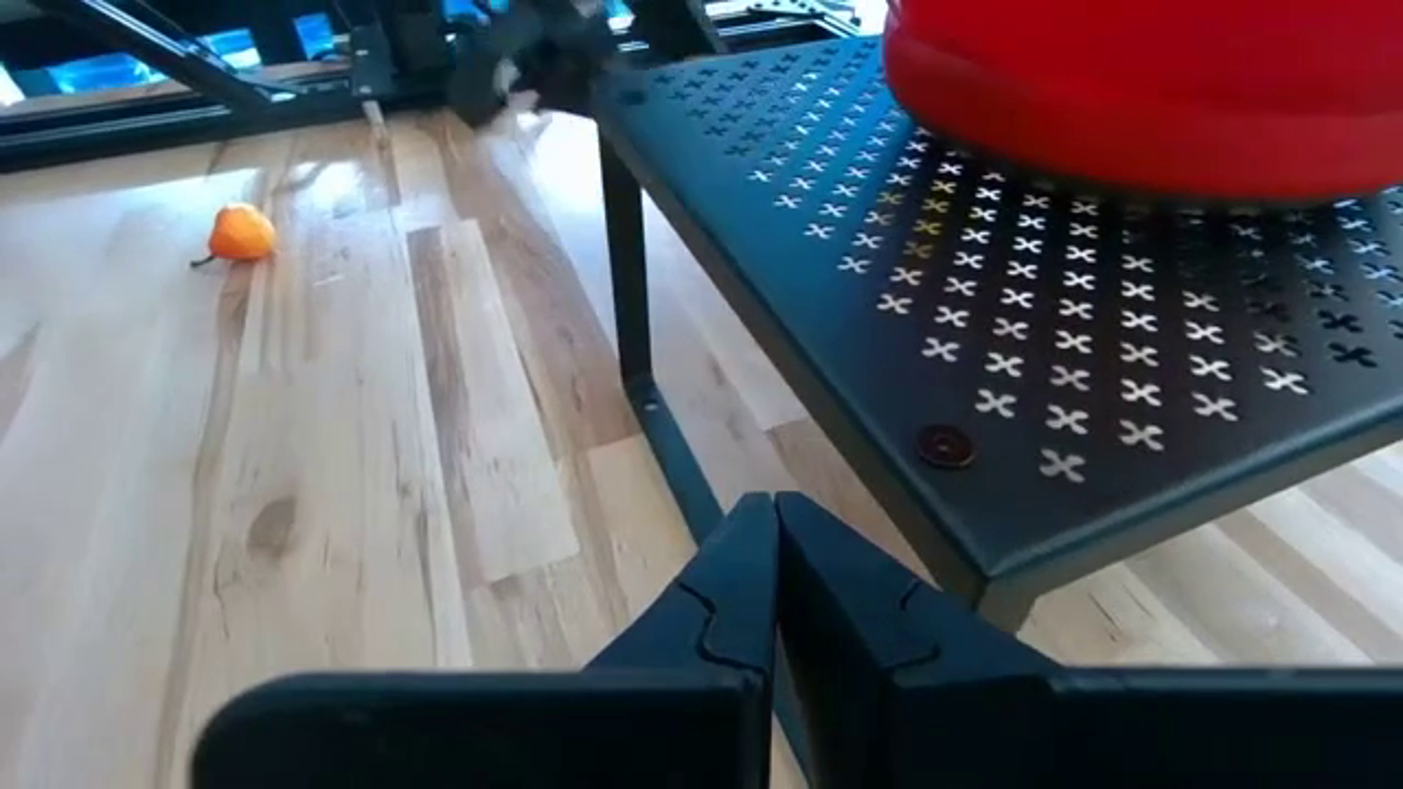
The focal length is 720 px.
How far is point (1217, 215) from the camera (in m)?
0.164
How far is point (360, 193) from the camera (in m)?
0.485
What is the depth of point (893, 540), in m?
0.261
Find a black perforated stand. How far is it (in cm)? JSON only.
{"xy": [1079, 364], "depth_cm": 12.7}
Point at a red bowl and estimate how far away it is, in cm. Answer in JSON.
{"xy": [1224, 99], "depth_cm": 13.8}
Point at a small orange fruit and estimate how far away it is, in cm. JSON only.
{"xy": [242, 237], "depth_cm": 41.1}
